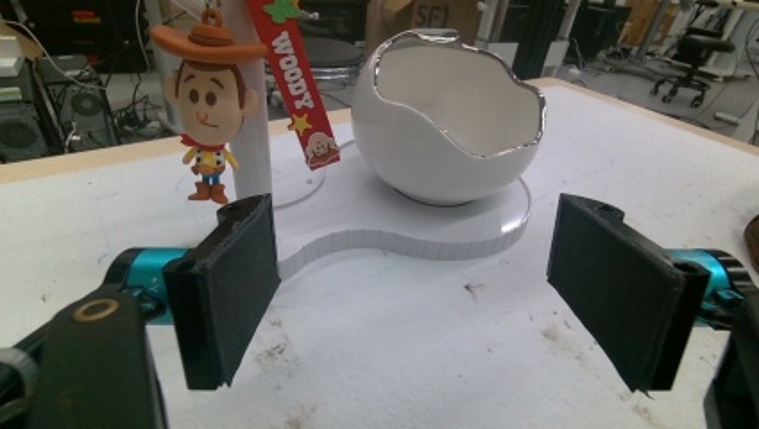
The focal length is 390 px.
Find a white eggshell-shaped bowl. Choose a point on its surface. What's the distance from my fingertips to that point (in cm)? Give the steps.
Where the fingertips would meet: at (412, 240), depth: about 11.4 cm
White eggshell-shaped bowl: at (448, 115), depth: about 33.1 cm
Ahead = object depth - fingertip depth = 33.1 - 11.4 = 21.7 cm
Right of the fingertips: about 4.9 cm
Down from the fingertips: about -9.2 cm
Distance = sqrt(ahead^2 + right^2 + down^2) = sqrt(21.7^2 + 4.9^2 + (-9.2)^2) = 24.1 cm
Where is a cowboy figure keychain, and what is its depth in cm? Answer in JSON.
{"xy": [208, 115], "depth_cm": 15.1}
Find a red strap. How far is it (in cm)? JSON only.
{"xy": [299, 88], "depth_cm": 17.3}
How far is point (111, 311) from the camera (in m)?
0.06
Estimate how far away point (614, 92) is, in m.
3.00
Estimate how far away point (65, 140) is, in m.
1.23
